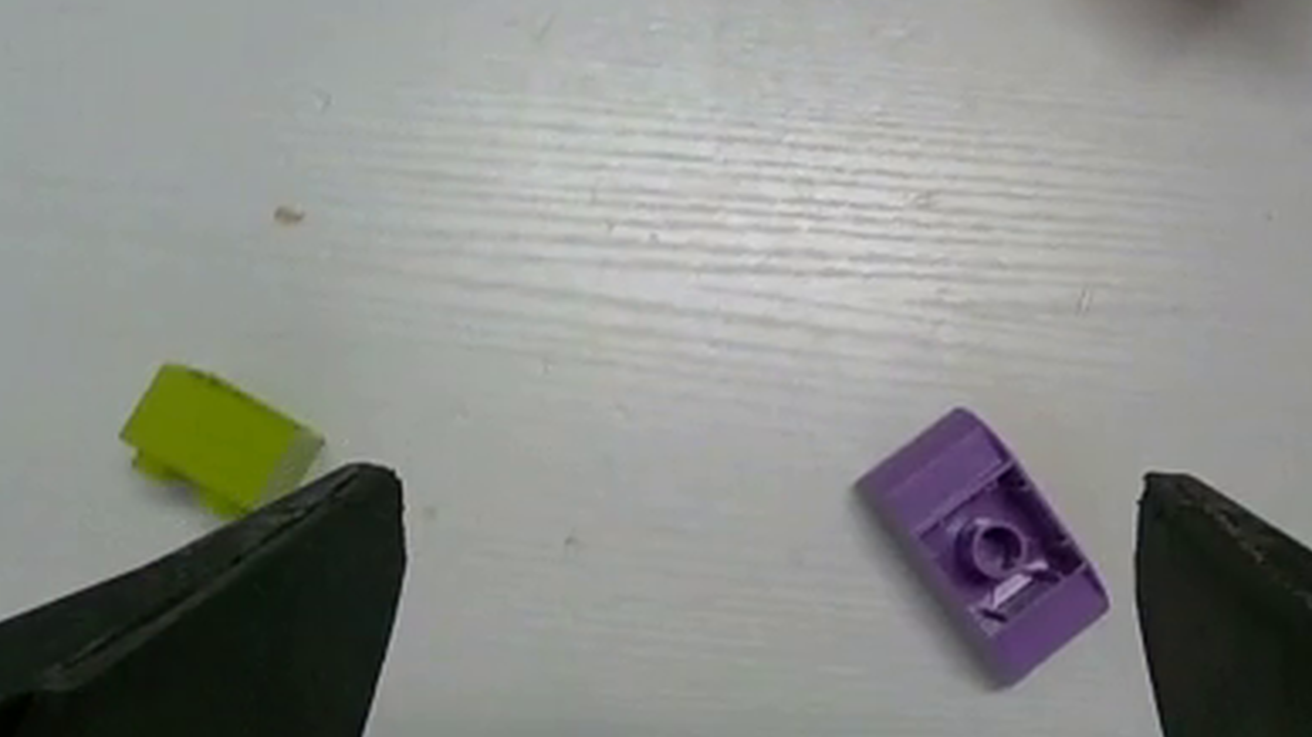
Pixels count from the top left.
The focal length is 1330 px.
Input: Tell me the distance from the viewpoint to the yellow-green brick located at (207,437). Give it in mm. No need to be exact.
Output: Estimated at 284 mm.
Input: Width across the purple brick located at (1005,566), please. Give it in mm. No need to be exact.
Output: Roughly 35 mm.
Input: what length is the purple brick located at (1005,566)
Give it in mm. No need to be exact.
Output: Roughly 60 mm at its longest.
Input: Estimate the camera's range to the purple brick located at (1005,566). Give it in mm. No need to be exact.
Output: Looks like 318 mm.
